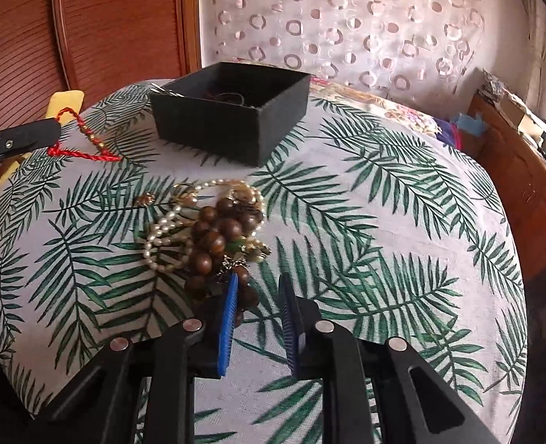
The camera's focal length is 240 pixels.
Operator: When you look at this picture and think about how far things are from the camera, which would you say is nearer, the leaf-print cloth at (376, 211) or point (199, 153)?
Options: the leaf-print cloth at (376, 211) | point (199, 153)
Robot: the leaf-print cloth at (376, 211)
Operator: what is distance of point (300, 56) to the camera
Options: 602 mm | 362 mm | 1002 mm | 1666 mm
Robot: 1666 mm
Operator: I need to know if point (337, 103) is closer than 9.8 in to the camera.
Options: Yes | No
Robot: No
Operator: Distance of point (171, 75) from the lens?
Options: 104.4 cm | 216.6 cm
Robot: 104.4 cm
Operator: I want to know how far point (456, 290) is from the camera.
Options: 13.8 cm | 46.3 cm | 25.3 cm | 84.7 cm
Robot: 13.8 cm
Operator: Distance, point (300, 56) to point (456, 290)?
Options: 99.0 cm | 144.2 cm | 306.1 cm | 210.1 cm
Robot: 210.1 cm
